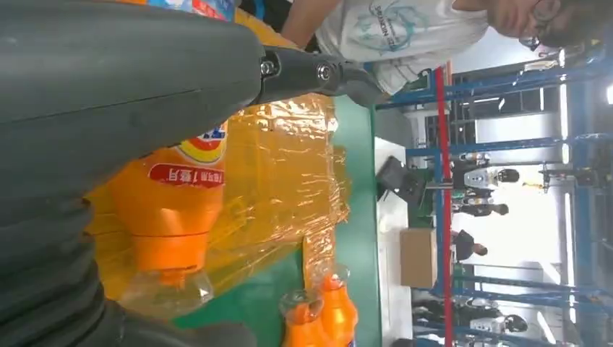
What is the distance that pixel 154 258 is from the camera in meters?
0.202

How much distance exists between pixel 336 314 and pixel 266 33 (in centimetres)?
42.3

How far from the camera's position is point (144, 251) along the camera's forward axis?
203 mm

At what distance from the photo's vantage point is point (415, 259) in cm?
116.7

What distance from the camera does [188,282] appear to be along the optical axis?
0.213m

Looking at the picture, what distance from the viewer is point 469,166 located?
335.9 cm

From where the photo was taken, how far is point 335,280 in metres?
0.474

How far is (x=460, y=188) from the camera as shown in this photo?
3393 millimetres

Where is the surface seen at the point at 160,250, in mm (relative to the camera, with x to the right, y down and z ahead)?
(-99, 49, 202)

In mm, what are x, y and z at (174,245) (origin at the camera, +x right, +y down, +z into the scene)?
(-91, 47, 206)

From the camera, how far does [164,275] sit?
8.10 inches

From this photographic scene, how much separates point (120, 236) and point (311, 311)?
27.0cm

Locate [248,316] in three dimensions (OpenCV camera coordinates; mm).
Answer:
(-75, 169, 370)

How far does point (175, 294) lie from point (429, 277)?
111.4 centimetres

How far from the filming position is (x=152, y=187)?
193 millimetres
